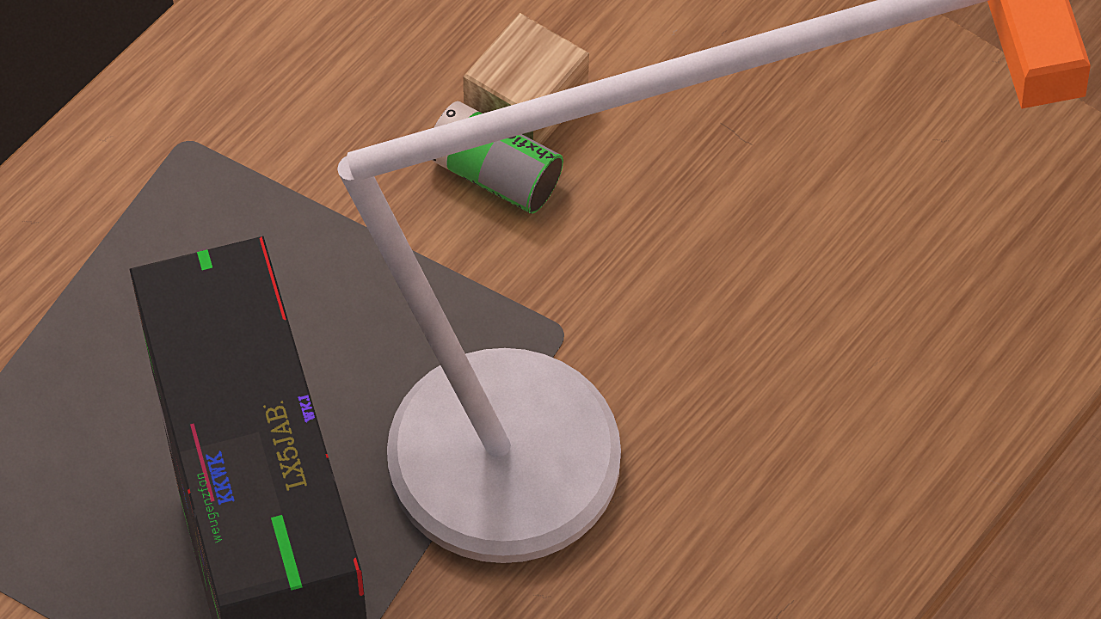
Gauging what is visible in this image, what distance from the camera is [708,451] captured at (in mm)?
1366

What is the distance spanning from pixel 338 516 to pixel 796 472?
321 millimetres

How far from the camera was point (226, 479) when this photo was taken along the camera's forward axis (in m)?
1.118

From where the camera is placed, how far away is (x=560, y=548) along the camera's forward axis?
4.366 feet

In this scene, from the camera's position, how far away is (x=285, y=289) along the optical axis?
140.8 cm

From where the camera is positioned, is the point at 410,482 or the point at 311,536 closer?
the point at 311,536

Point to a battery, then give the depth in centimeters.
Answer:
[505, 165], 141.2 centimeters

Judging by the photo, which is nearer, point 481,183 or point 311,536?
point 311,536

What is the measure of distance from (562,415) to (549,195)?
0.136 m

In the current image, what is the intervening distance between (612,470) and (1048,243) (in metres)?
0.260

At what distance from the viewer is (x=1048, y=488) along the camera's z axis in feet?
7.491

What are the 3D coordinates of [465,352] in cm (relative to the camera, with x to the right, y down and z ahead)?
(-4.1, 2.1, 139.1)

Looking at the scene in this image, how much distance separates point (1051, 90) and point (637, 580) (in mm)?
361

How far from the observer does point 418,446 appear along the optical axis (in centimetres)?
134.4

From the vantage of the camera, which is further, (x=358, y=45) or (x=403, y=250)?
(x=358, y=45)

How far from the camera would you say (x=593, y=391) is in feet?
4.469

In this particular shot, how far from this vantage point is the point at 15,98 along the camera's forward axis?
6.717 ft

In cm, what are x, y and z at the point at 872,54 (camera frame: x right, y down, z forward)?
(16.8, -13.3, 148.6)
